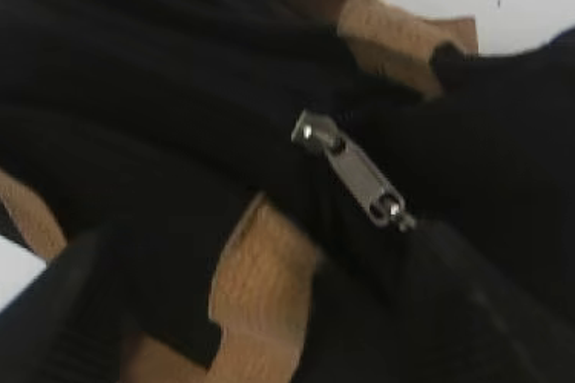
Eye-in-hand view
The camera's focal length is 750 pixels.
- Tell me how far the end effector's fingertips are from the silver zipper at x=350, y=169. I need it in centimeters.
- Approximately 7.3 cm.
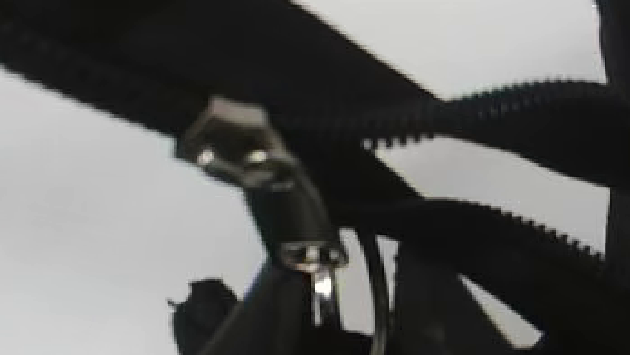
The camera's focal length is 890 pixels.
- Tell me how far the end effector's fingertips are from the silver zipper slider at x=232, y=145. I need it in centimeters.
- Approximately 3.4 cm.
